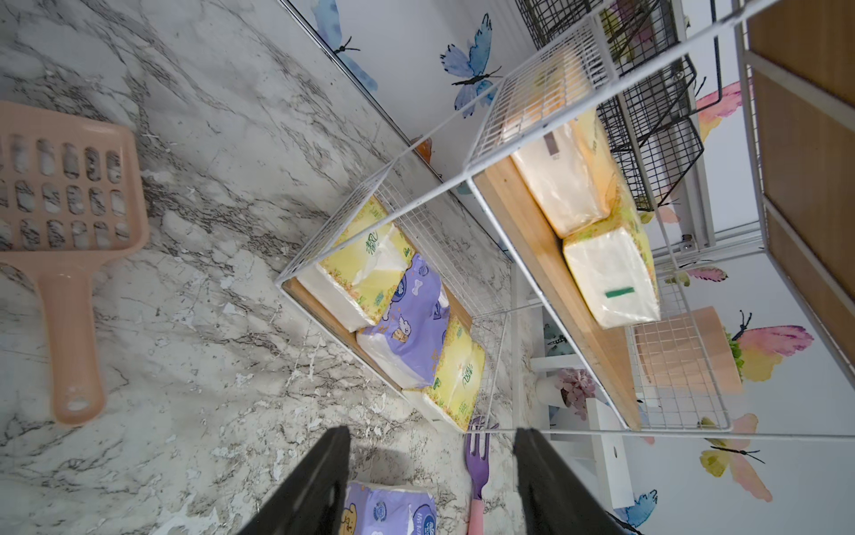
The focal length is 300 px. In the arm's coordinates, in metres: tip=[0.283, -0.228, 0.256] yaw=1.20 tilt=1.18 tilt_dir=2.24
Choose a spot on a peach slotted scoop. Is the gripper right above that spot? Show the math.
Peach slotted scoop: at (90, 179)
Where the gripper would land: (189, 435)
Offset right in the image ≈ -0.110 m
Offset up in the image ≈ 0.157 m
Image right, in the arm's axes = (cos(yaw), sin(yaw)) = (cos(1.20), sin(1.20)) = (0.362, 0.932)
Image up, in the arm's axes = (-sin(yaw), cos(yaw)) = (-0.932, 0.362)
Move = offset right × image right + offset up × image up = -0.110 × (0.362, 0.932) + 0.157 × (-0.932, 0.362) = (-0.186, -0.046) m
Goal = tip + move = (0.283, -0.228) + (-0.186, -0.046) = (0.097, -0.274) m
Length of the move = √((-0.186)² + (-0.046)²) = 0.192 m
Lined up (within 0.02 m)? 0.192 ≥ 0.02, so no
